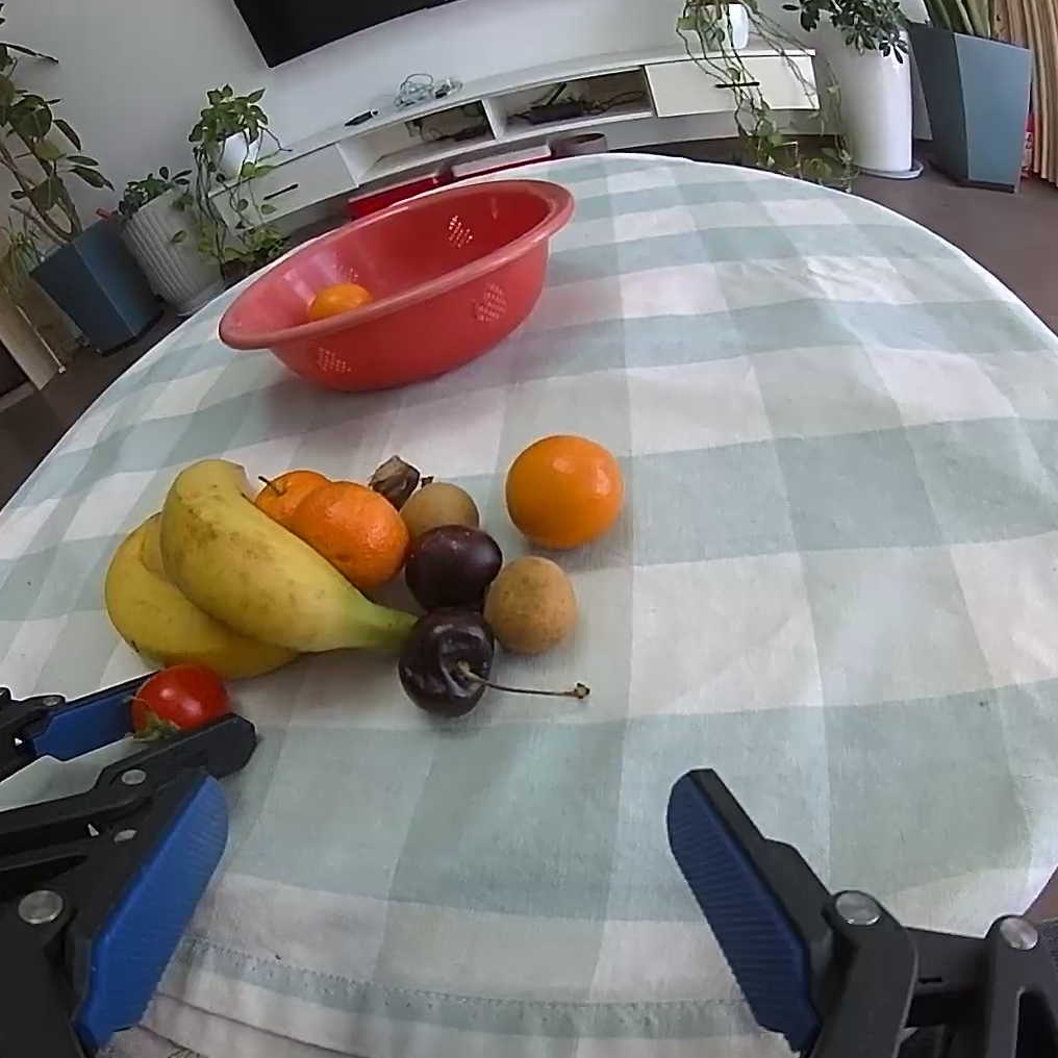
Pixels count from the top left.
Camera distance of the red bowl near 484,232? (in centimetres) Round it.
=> I'd say 34 centimetres.
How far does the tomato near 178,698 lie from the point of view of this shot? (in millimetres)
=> Somewhere near 183 millimetres.
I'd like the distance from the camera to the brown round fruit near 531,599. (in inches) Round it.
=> The camera is 7 inches from the brown round fruit near 531,599.
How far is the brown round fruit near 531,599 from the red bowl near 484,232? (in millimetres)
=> Roughly 281 millimetres.
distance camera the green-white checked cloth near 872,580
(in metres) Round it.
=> The camera is 0.16 metres from the green-white checked cloth near 872,580.
